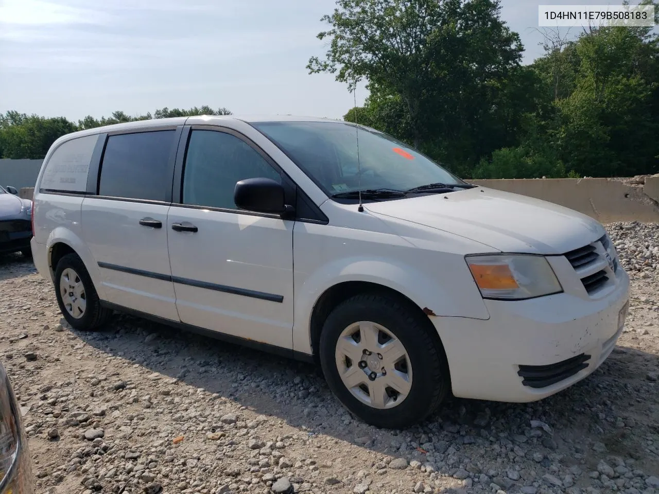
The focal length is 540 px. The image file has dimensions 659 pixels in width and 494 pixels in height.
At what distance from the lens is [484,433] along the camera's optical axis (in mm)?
2908

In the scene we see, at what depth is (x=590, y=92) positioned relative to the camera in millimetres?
29562

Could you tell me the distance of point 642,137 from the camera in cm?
2898

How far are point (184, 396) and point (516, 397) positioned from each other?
2.12 m

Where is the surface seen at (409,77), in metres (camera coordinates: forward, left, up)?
(36.88, -5.51, 11.64)

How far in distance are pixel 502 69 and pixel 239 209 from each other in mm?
38204

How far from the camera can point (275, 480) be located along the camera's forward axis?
8.58 ft

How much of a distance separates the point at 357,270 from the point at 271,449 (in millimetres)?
1066

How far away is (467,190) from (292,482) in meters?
2.23

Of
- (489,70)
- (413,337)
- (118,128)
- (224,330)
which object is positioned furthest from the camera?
(489,70)

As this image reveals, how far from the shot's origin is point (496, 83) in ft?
123

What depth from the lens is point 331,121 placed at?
421 cm

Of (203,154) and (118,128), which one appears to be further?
(118,128)

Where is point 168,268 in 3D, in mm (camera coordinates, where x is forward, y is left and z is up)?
(3822, 1151, -156)

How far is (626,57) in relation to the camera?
29.6 meters

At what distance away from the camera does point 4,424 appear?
151 centimetres

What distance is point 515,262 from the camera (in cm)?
255

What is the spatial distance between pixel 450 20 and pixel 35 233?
36.3 m

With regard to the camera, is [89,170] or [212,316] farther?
[89,170]

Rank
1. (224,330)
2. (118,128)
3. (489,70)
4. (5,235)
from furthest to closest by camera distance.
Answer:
(489,70)
(5,235)
(118,128)
(224,330)

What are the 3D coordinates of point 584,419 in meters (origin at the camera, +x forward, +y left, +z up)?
(2.99, -1.42, -0.96)

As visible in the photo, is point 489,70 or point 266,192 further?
point 489,70

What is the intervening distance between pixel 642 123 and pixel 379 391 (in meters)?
31.4
